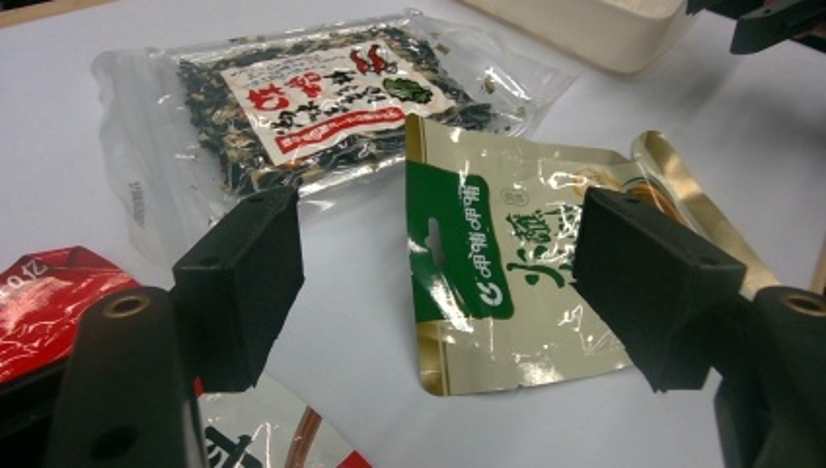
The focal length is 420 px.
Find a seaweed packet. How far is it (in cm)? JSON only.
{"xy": [248, 114], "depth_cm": 24.5}
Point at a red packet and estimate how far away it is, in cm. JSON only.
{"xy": [55, 281], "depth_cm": 17.3}
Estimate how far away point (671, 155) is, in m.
0.239
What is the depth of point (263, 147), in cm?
23.0
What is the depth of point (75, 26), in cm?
31.3
